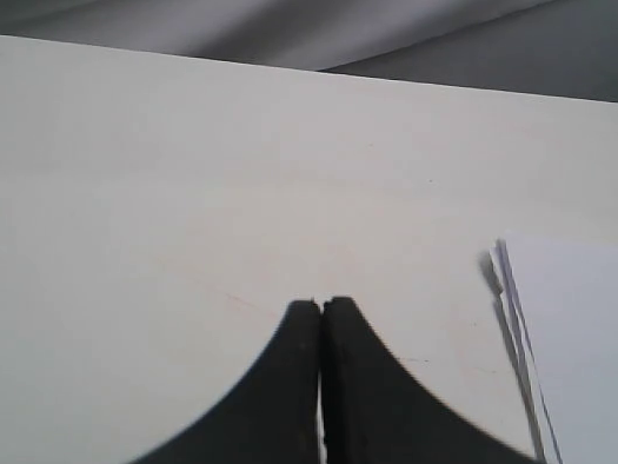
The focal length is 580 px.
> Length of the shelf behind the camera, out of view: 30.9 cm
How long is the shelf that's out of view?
30.9 cm
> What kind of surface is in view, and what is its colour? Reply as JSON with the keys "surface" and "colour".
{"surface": "flat, smooth tabletop", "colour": "off-white"}
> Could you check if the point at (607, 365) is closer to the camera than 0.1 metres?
no
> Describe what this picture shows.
A dark, blurry gripper reaches in from the bottom over a mostly bare pale surface, with a flat light-grey object at the right edge.
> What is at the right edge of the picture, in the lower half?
It is a flat, light-grey object with a straight left edge, partly cut off by the frame.
